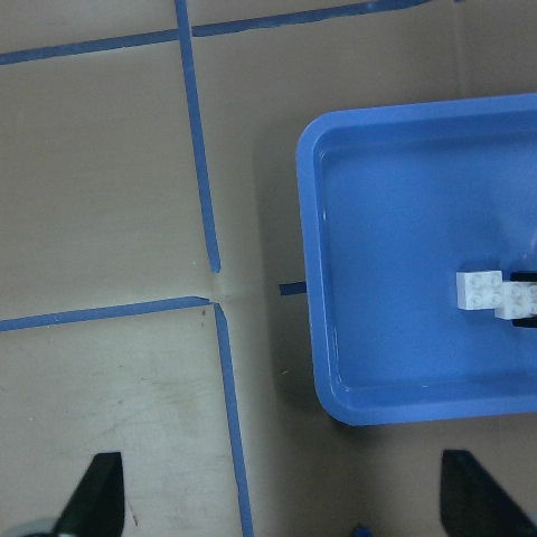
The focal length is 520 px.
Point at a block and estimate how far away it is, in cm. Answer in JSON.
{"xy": [479, 288], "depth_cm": 44.3}
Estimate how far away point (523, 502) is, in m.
0.469
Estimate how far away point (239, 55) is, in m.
0.462
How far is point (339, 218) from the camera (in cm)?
46.3
